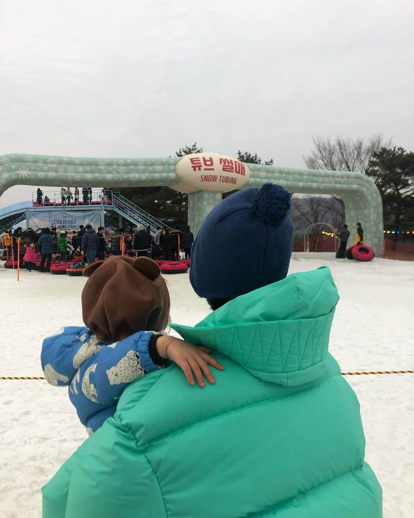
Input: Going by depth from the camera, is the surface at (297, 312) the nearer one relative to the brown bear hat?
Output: yes
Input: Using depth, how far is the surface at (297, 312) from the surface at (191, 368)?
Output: about 18.5 cm
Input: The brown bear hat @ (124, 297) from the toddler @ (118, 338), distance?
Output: about 9.5 cm
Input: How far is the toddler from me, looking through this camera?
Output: about 115.8 cm
